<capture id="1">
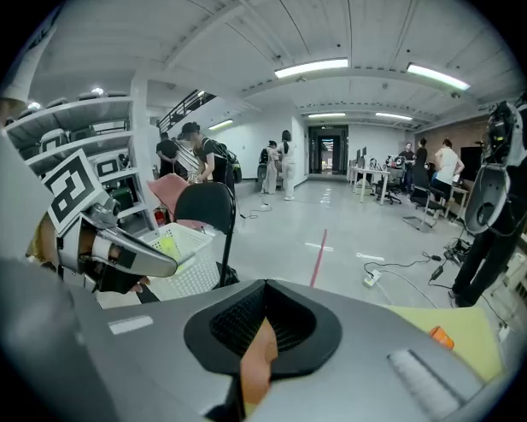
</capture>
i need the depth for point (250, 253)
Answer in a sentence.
From where the picture was taken, point (250, 253) is about 1.29 m away.
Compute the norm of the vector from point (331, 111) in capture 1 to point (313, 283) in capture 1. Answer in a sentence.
The estimated distance from point (313, 283) in capture 1 to point (331, 111) in capture 1 is 4.90 m.
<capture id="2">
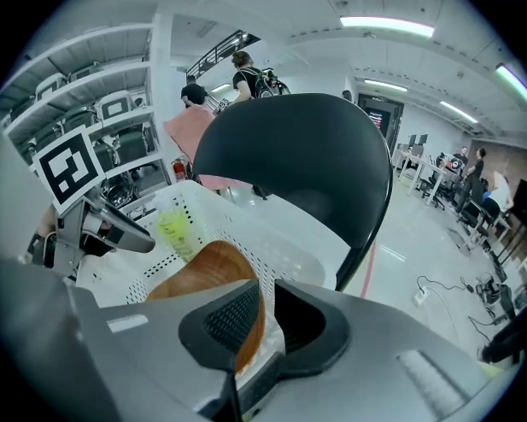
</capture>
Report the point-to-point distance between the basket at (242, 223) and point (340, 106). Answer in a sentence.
The distance from the basket at (242, 223) to point (340, 106) is 0.22 m.
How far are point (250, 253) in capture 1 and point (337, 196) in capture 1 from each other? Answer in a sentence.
Measured point to point, point (250, 253) in capture 1 and point (337, 196) in capture 1 are 2.79 m apart.
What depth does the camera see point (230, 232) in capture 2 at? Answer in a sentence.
The camera sees point (230, 232) in capture 2 at a depth of 0.23 m.
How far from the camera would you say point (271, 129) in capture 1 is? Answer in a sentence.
The distance from the camera to point (271, 129) in capture 1 comes out to 3.79 m.
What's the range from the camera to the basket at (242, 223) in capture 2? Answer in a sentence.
Along the camera's viewing axis, the basket at (242, 223) in capture 2 is 0.19 m out.
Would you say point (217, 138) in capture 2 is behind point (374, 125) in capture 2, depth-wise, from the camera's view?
Yes
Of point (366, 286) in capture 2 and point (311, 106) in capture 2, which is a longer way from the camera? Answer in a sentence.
As for point (366, 286) in capture 2 and point (311, 106) in capture 2, the farther away is point (366, 286) in capture 2.
